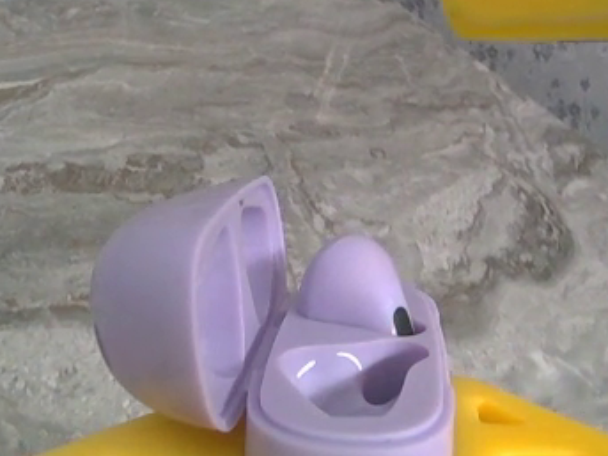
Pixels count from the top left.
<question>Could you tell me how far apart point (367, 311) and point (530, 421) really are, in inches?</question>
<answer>0.8 inches</answer>
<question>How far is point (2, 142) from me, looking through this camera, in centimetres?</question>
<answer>42.0 centimetres</answer>
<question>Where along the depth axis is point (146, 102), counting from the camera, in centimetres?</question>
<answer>49.0 centimetres</answer>
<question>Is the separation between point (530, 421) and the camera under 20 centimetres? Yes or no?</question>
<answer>Yes</answer>
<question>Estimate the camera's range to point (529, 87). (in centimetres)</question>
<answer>75.6 centimetres</answer>
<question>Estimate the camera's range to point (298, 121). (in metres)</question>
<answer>0.525 metres</answer>
